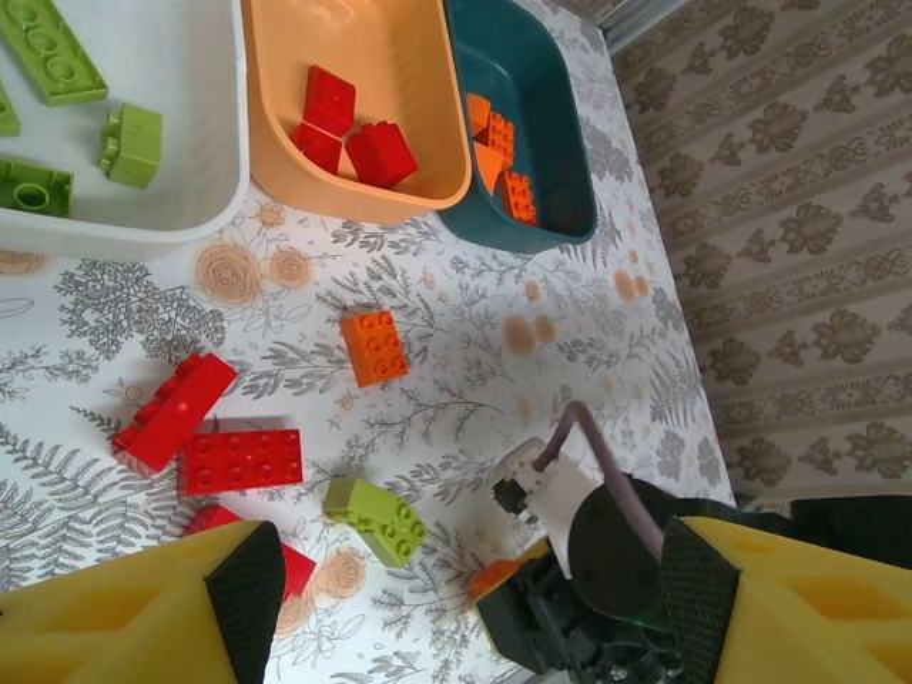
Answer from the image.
If the green lego at <131, 131> is tapped gently on its left side as the camera sees it, so it shifts a bit, are the orange lego at <372, 338> and the green lego at <131, 131> further apart or closer together afterwards?
[A] closer together
[B] further apart
A
If this photo were printed mirror-reversed across a two-page spread, which page would the green lego at <131, 131> be on, left or right?
[A] right
[B] left
A
If you scatter-plot the objects' pixel coordinates on matplotlib's default y-up axes without inverting them, which of the orange lego at <372, 338> or the green lego at <131, 131> is plotted lower?
[A] the green lego
[B] the orange lego
A
If the gripper's lateral error is its position minus the orange lego at <372, 338>'s, with rightward positive in the camera view, is that error negative or positive?
[A] negative
[B] positive
B
Which of the orange lego at <372, 338> or the green lego at <131, 131> has the larger y coordinate if y increases upward in the image?
[A] the green lego
[B] the orange lego
A
